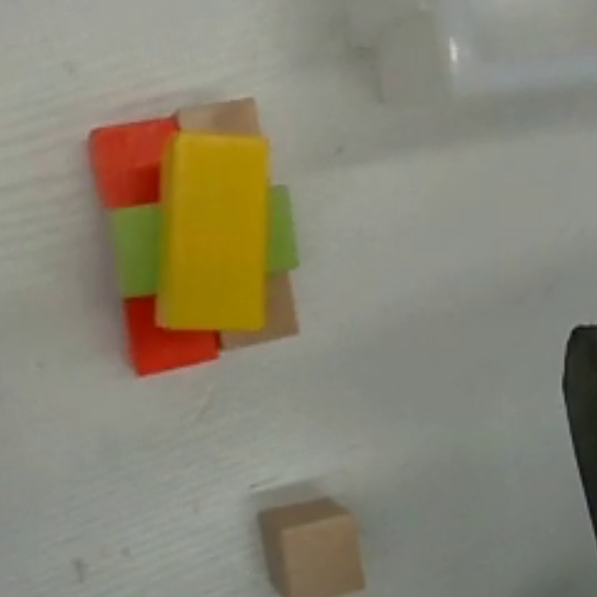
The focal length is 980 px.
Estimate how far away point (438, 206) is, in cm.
35.4
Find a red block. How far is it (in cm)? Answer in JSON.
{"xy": [126, 151], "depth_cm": 30.0}
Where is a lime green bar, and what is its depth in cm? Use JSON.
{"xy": [136, 226], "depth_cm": 28.4}
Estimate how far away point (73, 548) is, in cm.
30.8
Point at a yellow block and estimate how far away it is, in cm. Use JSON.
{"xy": [213, 176], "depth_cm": 27.7}
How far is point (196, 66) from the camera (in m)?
0.329
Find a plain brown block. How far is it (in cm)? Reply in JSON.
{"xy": [308, 538], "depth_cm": 31.3}
